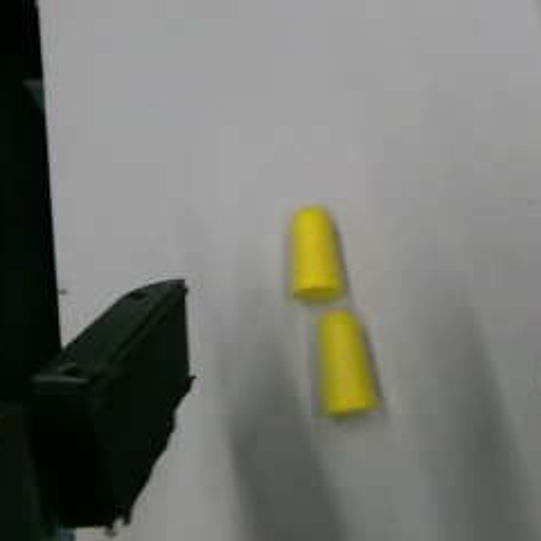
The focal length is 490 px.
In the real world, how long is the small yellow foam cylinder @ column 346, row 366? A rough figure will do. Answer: 25 millimeters or so.
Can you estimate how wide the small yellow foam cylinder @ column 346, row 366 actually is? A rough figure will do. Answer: Approximately 10 millimeters.
